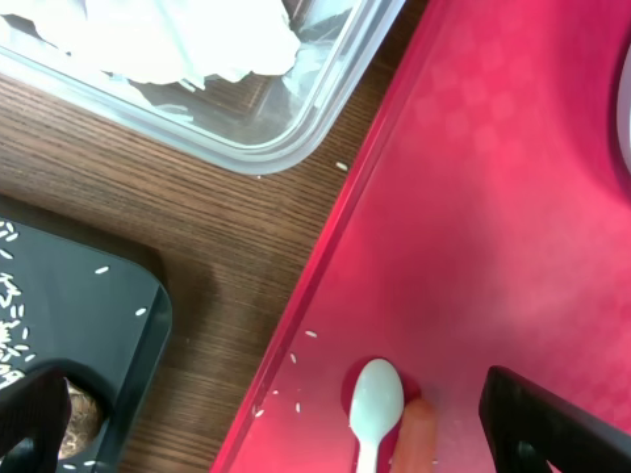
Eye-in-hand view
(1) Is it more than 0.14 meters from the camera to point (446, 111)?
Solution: Yes.
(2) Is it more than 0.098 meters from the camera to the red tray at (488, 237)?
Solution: Yes.
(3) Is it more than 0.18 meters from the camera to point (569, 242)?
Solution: Yes.
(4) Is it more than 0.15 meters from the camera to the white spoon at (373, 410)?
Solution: Yes.
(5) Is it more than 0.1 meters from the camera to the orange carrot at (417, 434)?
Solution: Yes.
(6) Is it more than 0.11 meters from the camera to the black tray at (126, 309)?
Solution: Yes.
